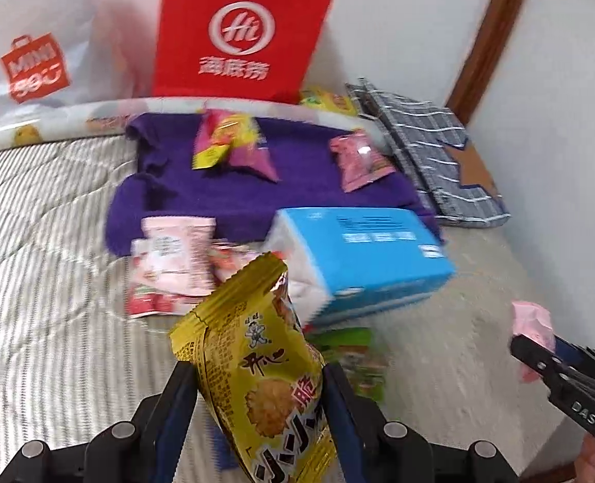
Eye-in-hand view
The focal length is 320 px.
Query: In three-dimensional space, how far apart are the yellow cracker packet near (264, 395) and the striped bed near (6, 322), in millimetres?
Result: 221 millimeters
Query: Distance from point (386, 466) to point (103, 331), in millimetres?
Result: 205 millimeters
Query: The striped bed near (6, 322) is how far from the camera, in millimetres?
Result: 157 millimeters
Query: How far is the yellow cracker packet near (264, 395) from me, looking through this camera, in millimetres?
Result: 84 millimeters
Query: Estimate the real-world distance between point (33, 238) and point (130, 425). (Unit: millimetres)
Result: 260 millimeters
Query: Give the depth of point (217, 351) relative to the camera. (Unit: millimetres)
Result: 90 millimeters
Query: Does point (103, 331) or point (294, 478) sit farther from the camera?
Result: Point (103, 331)
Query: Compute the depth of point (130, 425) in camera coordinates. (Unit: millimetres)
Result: 62 millimeters
